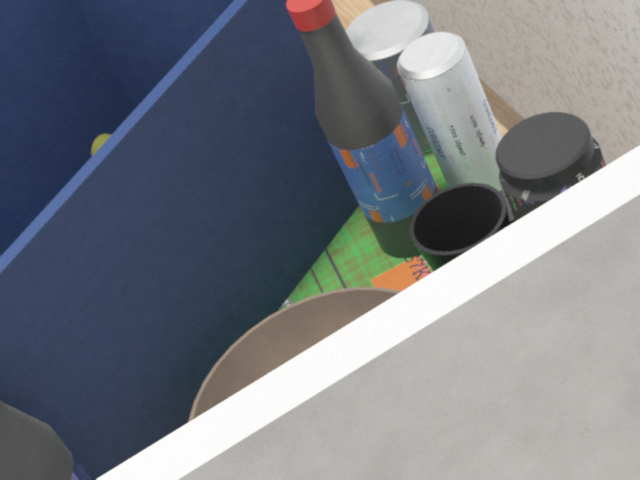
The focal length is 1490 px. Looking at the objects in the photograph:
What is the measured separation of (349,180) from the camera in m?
1.11

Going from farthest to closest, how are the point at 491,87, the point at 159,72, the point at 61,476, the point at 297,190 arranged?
the point at 491,87 > the point at 159,72 > the point at 297,190 > the point at 61,476

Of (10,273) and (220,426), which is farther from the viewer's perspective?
(10,273)

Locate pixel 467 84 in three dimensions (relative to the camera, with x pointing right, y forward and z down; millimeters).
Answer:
(109, 1096, -115)

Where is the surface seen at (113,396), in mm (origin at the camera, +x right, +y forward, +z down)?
(-145, 1043, 110)

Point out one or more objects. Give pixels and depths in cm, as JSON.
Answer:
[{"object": "bottle", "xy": [365, 128], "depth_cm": 106.4}]

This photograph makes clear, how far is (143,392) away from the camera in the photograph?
1065 millimetres

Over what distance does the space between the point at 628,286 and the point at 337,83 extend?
1.840 feet

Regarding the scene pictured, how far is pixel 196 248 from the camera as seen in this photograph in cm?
108.1

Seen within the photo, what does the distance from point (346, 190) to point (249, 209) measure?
11.4 centimetres

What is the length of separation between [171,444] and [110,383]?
559 millimetres

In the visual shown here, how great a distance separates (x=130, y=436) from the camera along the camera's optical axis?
1.06 m

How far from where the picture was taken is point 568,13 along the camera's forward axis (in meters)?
1.95

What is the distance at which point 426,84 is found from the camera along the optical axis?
1.09 m

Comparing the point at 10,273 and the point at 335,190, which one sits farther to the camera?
the point at 335,190

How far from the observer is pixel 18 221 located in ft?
4.32

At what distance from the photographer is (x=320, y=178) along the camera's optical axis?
1173mm

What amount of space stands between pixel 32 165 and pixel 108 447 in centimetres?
36.0
